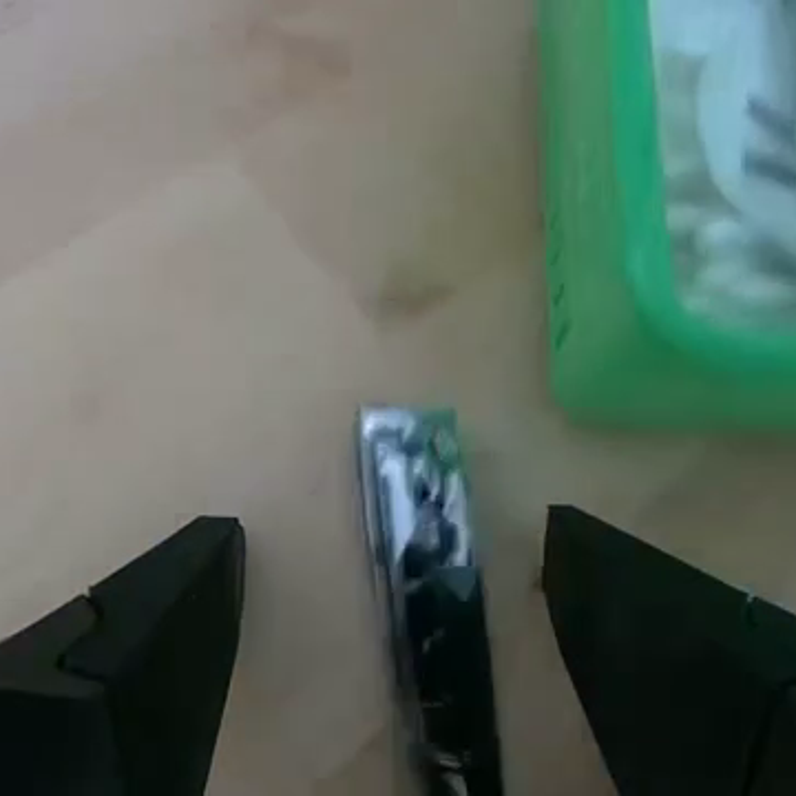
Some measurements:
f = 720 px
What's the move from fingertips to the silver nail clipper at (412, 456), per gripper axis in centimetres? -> 0.3 centimetres right; 1.2 centimetres up; 0.0 centimetres forward
